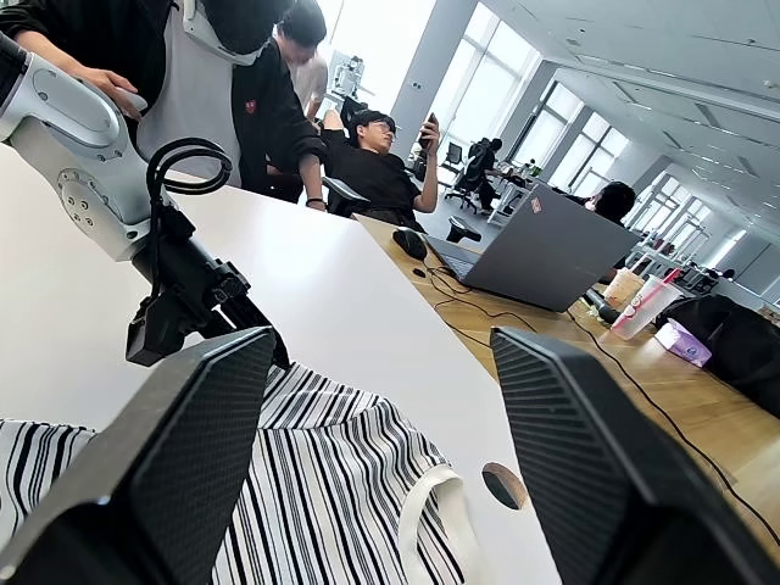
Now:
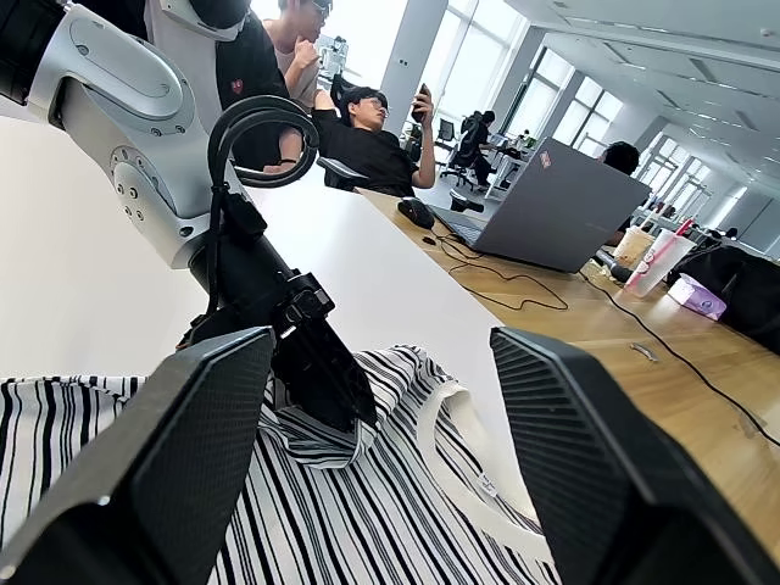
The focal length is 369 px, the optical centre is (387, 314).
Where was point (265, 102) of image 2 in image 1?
moved
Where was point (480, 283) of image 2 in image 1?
[465, 319]
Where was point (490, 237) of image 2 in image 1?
[480, 272]
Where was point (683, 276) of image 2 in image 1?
[670, 320]
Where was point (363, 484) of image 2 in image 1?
[314, 534]
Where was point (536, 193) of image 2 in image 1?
[526, 235]
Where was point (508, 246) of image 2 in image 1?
[497, 283]
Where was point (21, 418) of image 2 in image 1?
out of view
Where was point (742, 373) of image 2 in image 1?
[720, 425]
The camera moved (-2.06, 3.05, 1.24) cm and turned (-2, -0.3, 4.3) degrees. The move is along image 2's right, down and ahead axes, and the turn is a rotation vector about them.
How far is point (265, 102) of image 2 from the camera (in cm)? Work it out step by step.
Same point in image 1: it moved, so can't triangulate
Depth by eye ≈ 19.7 cm
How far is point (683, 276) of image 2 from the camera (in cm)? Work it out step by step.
Same point in image 1: (670, 320)
Lens distortion: small
Corrected for the turn = (670, 320) rotated by (2, 0.3, -4.3) degrees = (673, 286)
Disparity in x = 673 - 683 = -10 px
Pixels from centre = 673 - 387 = 286 px
Depth = (focal length × move right - pixels from centre × move ahead) / disparity = (369 × (-2.06) - 286 × 1.24) / (-10) = (-760.14 - 354.64) / (-10) = -1114.78 / (-10) = 111.5 cm
